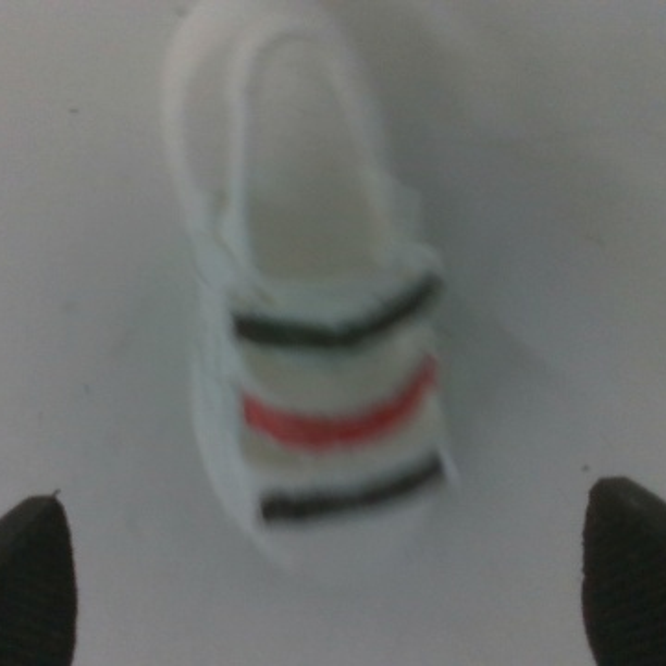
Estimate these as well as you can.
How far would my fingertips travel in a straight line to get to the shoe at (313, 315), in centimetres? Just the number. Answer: 6.4
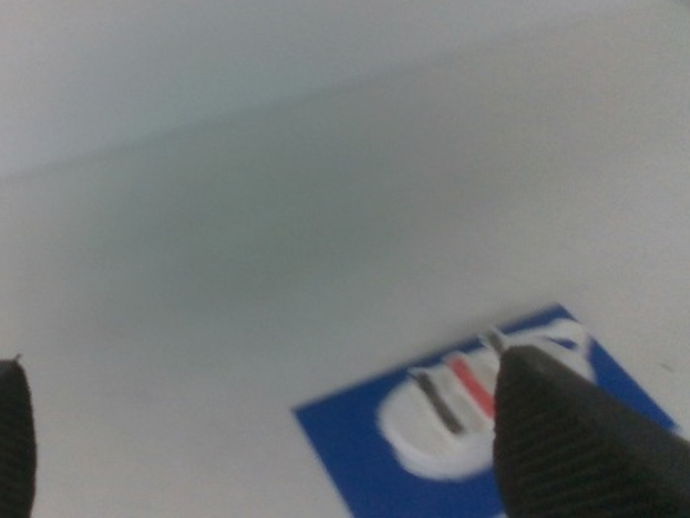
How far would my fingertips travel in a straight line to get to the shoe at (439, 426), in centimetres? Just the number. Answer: 32.9
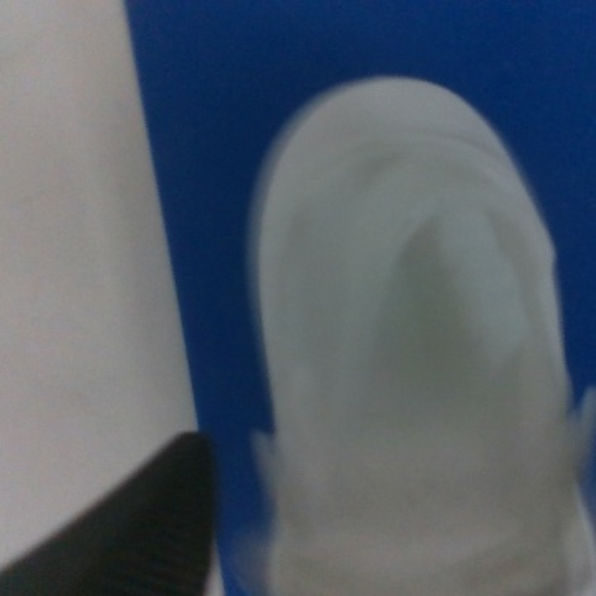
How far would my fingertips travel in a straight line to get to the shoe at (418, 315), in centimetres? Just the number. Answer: 3.2
